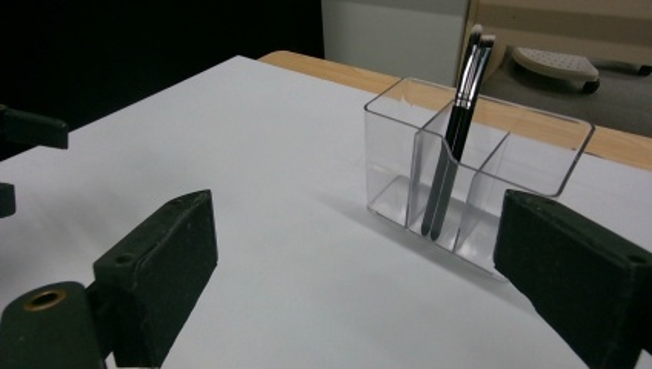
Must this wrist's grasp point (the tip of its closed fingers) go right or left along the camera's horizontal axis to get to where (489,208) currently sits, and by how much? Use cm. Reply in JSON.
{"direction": "right", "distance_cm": 9.3}

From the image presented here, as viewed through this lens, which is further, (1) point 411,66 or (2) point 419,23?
(1) point 411,66

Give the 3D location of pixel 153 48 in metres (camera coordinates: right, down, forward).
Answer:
(-0.583, -0.459, 1.123)

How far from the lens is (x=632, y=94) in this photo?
147.5 cm

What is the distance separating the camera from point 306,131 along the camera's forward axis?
15.85 inches

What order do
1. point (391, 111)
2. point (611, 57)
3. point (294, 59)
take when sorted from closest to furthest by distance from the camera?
point (391, 111), point (294, 59), point (611, 57)

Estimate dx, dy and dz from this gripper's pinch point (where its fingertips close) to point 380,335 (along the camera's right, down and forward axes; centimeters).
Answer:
(2.7, 9.2, 10.3)

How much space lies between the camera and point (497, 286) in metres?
0.233

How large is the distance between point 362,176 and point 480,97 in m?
0.133

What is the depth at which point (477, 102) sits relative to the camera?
237 millimetres

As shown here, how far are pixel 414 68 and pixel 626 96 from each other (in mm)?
938

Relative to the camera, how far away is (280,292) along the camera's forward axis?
0.804 ft

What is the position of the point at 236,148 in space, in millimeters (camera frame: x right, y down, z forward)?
(-104, -42, 391)

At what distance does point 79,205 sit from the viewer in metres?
0.339

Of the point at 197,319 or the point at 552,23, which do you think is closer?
the point at 197,319

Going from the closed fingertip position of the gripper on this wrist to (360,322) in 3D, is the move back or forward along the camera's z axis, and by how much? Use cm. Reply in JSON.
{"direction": "forward", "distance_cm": 11.1}

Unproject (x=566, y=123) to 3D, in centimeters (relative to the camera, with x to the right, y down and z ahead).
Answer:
(15.0, -3.8, 20.7)

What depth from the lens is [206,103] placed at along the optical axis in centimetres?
48.1

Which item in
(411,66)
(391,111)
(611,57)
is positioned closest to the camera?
(391,111)

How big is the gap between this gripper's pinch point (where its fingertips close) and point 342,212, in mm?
188

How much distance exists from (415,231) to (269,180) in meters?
0.154

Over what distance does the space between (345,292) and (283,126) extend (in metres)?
0.239

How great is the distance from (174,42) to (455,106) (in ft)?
3.987

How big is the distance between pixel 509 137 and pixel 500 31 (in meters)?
1.264

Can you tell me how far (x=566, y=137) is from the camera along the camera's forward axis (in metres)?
0.209

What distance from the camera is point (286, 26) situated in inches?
59.25

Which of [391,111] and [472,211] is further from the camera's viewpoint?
[391,111]
